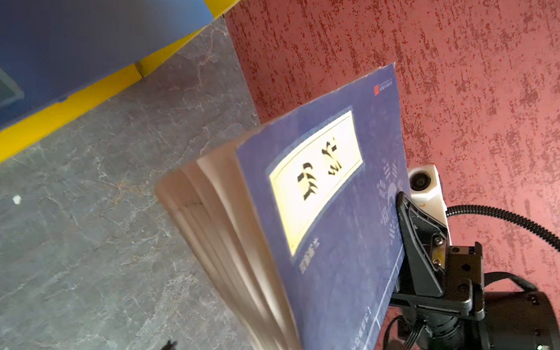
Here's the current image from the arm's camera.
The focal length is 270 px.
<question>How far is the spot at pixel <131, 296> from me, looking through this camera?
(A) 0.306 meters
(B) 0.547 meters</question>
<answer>A</answer>
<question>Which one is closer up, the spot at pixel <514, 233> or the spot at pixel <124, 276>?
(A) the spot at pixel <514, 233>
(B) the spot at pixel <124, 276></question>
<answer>B</answer>
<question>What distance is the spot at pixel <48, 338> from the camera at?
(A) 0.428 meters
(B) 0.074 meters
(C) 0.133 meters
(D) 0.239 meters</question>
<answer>D</answer>
